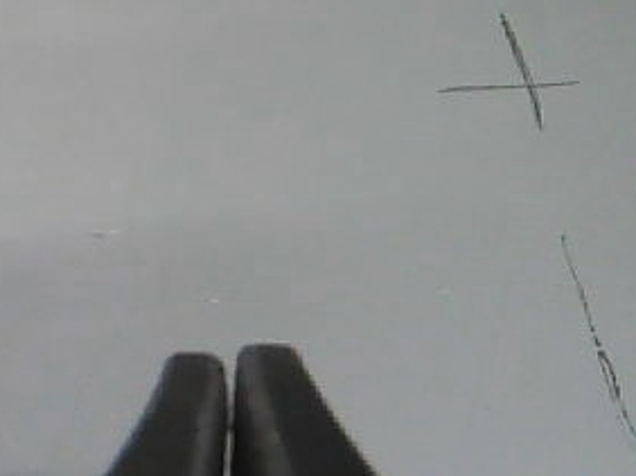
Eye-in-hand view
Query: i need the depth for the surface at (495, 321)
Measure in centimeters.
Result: Estimated at 141.8 centimeters.
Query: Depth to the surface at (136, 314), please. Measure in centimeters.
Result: Around 139.4 centimeters.
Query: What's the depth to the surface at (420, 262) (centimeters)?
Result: Somewhere near 143.9 centimeters.
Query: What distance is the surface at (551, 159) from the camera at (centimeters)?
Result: It's 167.0 centimeters away.
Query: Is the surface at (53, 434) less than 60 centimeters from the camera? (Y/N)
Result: N
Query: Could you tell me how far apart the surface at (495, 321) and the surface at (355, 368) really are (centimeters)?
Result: Around 21.1 centimeters, point to point.
